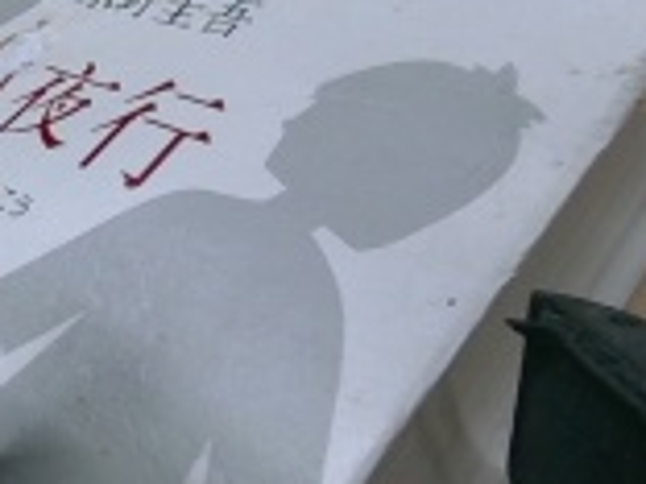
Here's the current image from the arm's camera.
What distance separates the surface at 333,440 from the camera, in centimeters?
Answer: 9.4 centimeters.
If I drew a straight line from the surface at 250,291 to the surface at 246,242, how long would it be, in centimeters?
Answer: 0.8 centimeters.
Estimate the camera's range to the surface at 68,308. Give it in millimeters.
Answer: 112 millimeters.
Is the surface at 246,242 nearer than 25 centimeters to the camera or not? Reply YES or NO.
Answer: YES.
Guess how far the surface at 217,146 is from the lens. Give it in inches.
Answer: 4.9 inches.
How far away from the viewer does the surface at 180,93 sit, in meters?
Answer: 0.133 meters.
